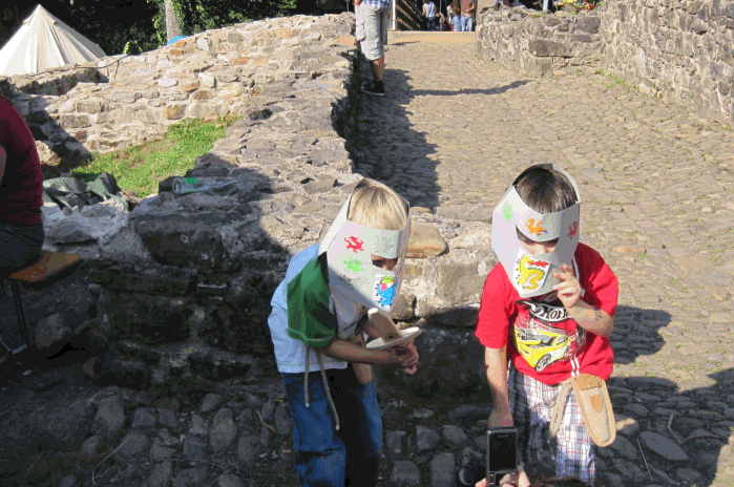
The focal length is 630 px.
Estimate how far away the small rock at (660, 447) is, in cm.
266.8
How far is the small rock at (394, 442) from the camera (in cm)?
276.6
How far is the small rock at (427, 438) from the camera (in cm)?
276.6
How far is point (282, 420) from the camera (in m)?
2.884
